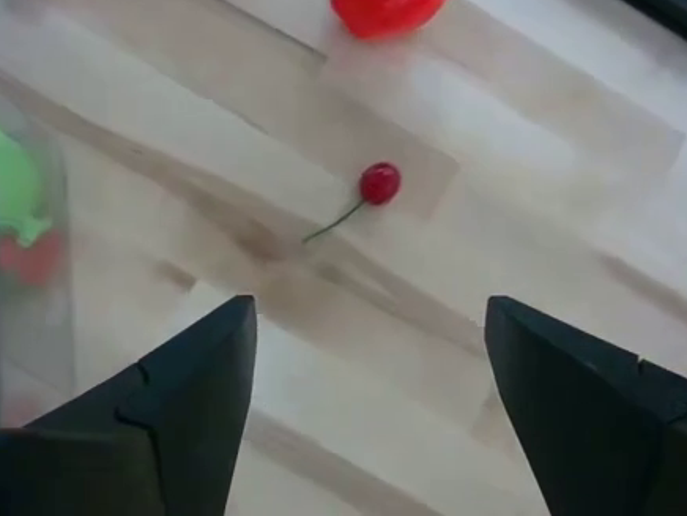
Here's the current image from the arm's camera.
TCP to the small red cherry near (382, 177) along tool axis (mm):
171
